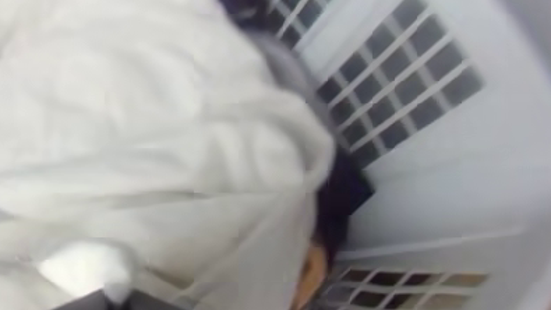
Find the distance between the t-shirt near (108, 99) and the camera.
11.6 in
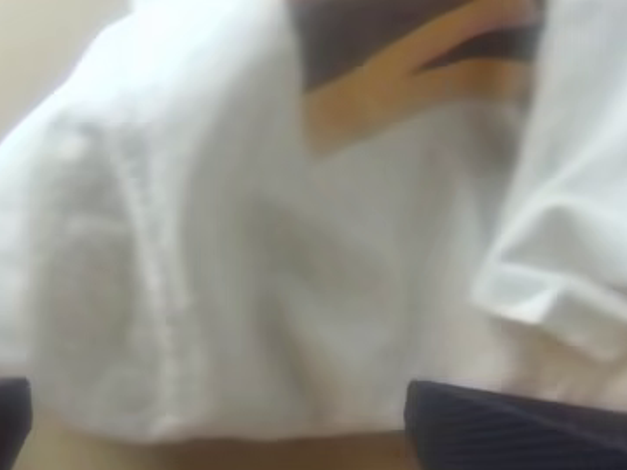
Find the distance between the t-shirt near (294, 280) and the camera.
7.0 in
